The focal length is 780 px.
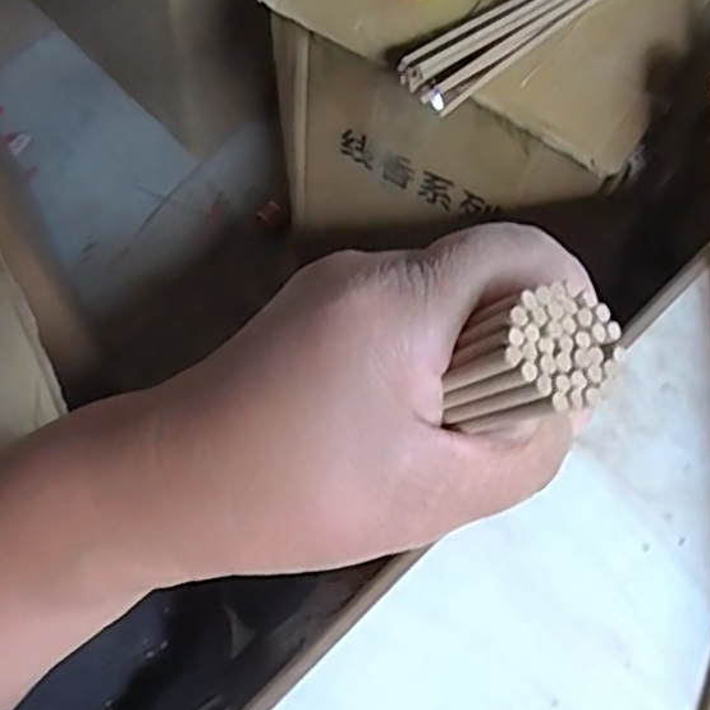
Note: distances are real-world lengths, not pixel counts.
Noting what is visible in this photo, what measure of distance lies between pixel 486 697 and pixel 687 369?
179mm

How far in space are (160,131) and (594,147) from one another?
0.609 meters

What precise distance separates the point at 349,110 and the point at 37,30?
61.7cm

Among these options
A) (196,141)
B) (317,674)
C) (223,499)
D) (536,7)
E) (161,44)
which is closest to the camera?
(223,499)

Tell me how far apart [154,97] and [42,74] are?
18.1 cm

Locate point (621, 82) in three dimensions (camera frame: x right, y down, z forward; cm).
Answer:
(16.3, -16.8, 49.4)

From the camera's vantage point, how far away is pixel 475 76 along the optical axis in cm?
47.7

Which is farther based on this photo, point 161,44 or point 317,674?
point 161,44

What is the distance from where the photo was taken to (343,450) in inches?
6.24

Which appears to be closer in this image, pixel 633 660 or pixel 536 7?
pixel 633 660

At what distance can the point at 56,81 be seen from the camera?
959 millimetres

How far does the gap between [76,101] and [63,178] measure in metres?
0.096

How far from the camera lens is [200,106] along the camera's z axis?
0.881 meters

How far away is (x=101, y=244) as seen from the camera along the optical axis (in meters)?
0.929

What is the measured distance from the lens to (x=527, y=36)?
488mm

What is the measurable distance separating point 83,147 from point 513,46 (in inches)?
24.67

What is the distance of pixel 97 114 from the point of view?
0.932 m

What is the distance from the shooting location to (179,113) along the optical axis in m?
0.897

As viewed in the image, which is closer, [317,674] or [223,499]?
[223,499]

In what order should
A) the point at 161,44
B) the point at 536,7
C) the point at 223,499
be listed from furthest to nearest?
the point at 161,44
the point at 536,7
the point at 223,499

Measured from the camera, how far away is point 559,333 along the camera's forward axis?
148 millimetres

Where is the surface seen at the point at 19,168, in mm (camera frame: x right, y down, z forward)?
(-411, -229, 924)

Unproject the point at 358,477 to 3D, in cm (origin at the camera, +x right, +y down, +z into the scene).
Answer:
(0.0, 2.5, 15.9)
